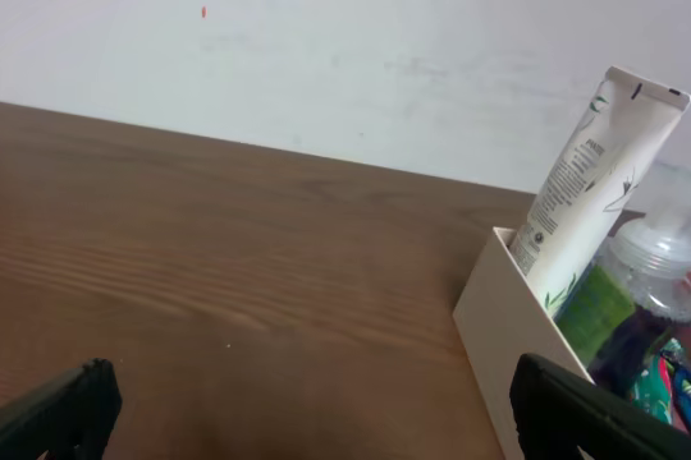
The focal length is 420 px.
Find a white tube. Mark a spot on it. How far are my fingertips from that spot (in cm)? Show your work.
Where the fingertips would meet: at (300, 377), depth ~ 9.5 cm
White tube: at (636, 109), depth ~ 22.0 cm
Ahead = object depth - fingertip depth = 22.0 - 9.5 = 12.5 cm
Right of the fingertips ~ 17.9 cm
Down from the fingertips ~ -9.9 cm
Straight-line distance = sqrt(ahead**2 + right**2 + down**2) = sqrt(12.5**2 + 17.9**2 + (-9.9)**2) = 24.0 cm
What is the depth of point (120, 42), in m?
0.551
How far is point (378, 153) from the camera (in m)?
0.599
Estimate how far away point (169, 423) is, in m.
0.246
